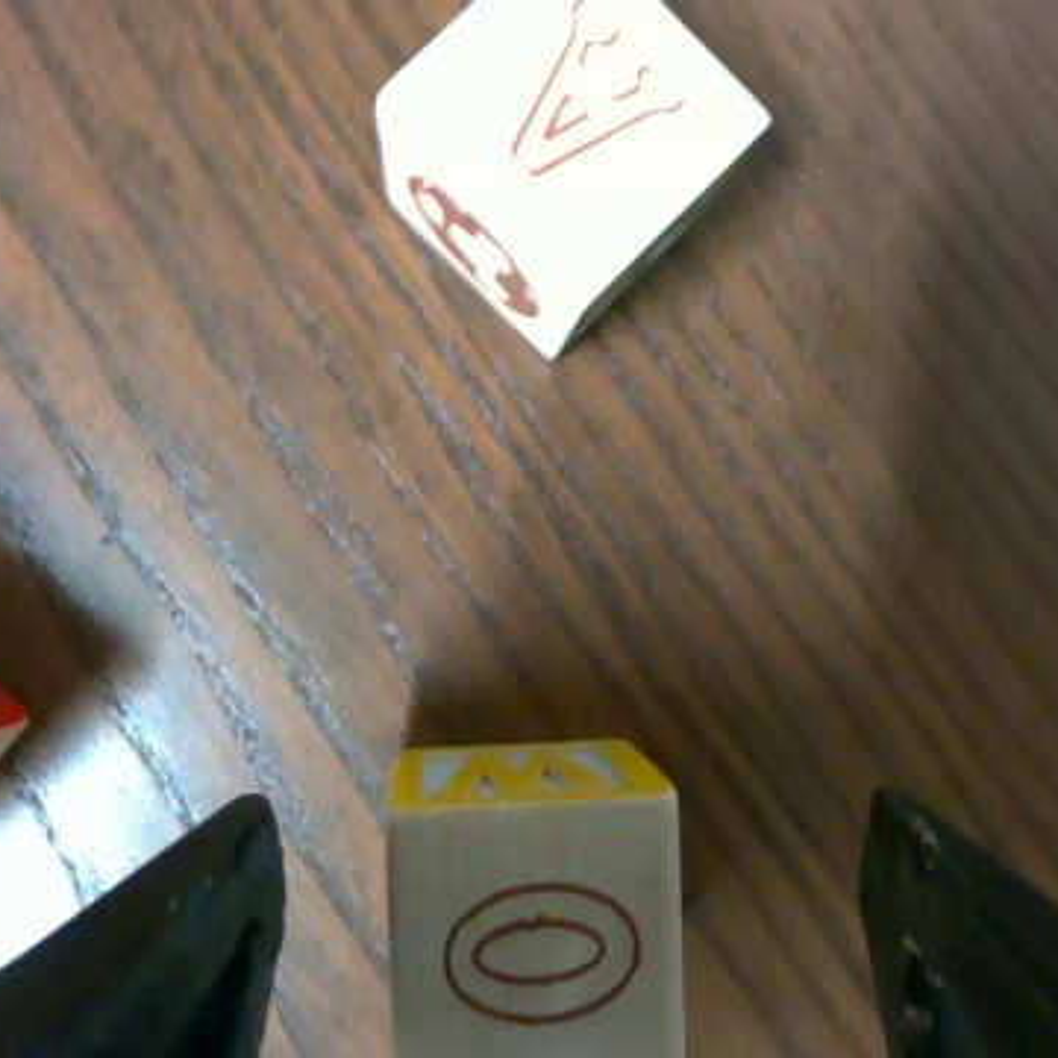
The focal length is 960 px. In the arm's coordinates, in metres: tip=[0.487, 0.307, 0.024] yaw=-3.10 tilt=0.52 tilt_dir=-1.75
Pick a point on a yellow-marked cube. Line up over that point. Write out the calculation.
Yellow-marked cube: at (536, 836)
Spot straight below the gripper: (553, 875)
Gap right in the picture ≈ -0.003 m
Gap up in the picture ≈ 0.005 m
Picture right, in the arm's axes = (cos(yaw), sin(yaw)) = (cos(-3.10), sin(-3.10)) = (-0.999, -0.042)
Picture up, in the arm's axes = (-sin(yaw), cos(yaw)) = (0.042, -0.999)
Move = gap right * picture right + gap up * picture up = -0.003 * (-0.999, -0.042) + 0.005 * (0.042, -0.999) = (0.003, -0.005) m
Goal = tip + move = (0.487, 0.307) + (0.003, -0.005) = (0.490, 0.302) m
Length of the move = sqrt(0.003^2 + (-0.005)^2) = 0.006 m
Already lined up (within 0.02 m)? 0.006 < 0.02, so yes
